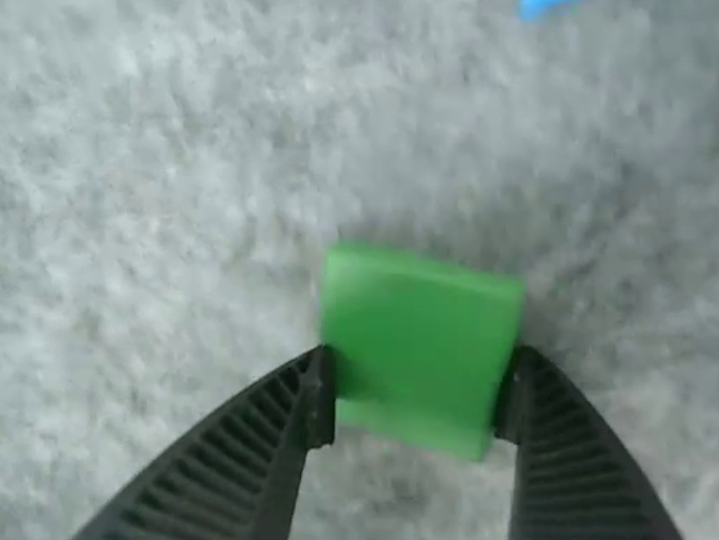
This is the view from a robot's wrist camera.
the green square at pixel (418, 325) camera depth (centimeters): 11
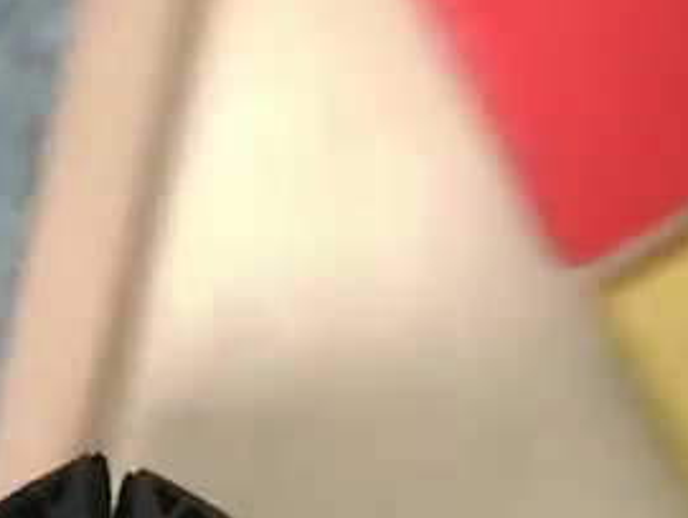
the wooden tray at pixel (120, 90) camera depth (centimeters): 12
